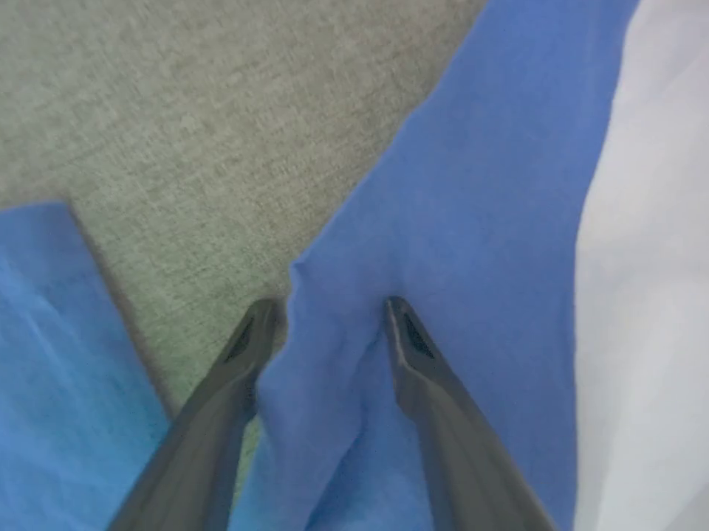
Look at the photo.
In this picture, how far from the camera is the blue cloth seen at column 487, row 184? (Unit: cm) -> I'd say 11 cm.
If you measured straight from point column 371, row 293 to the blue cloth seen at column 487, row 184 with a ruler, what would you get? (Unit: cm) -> It's about 5 cm.
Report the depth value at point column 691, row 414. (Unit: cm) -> Around 12 cm.
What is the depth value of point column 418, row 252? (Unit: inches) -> The depth is 4 in.
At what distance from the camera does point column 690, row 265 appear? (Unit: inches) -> It's roughly 5 in from the lens.
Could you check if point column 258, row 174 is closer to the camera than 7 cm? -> no
